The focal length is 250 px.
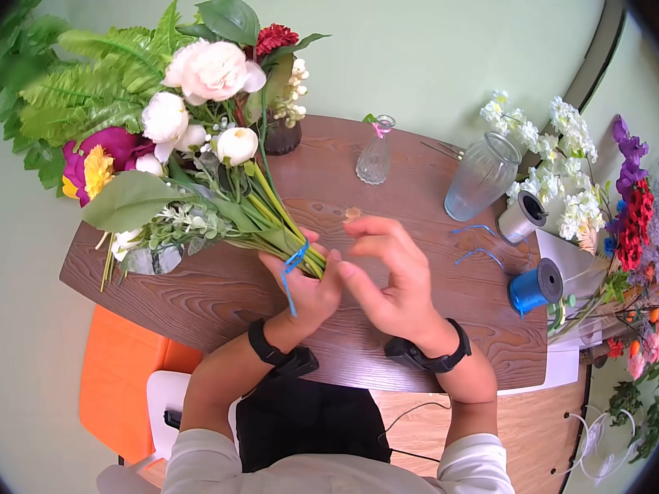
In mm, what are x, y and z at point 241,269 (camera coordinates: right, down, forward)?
(-146, 38, 405)

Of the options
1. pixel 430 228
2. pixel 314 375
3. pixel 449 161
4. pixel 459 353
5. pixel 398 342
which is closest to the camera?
pixel 459 353

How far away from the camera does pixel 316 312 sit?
0.926 feet

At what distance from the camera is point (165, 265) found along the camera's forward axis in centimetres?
20.0

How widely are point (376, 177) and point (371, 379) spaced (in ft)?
1.222

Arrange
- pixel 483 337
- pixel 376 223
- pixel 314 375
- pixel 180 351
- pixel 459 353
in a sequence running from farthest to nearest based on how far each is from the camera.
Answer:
pixel 180 351
pixel 483 337
pixel 314 375
pixel 459 353
pixel 376 223

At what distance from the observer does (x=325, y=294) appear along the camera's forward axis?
0.875 feet

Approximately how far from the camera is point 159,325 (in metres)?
0.352

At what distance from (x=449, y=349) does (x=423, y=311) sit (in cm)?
8.2

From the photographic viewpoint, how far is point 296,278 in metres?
0.269

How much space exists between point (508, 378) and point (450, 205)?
0.366m

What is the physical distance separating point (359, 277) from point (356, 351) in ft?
0.665

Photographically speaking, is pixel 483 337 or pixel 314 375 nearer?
pixel 314 375

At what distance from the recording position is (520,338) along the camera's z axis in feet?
1.240

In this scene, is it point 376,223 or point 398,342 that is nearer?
point 376,223

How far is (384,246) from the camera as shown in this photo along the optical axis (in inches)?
7.57

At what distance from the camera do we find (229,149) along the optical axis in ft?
0.457

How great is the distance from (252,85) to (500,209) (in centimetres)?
59.8

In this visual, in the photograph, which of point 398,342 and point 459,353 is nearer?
point 459,353

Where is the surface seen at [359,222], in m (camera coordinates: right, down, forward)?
(0.026, -0.022, 0.220)

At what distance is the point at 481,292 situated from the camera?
1.373 feet

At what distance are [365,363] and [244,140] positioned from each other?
34.6 cm

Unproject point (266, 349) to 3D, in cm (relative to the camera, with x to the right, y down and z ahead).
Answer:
(-7.8, 12.9, 29.4)
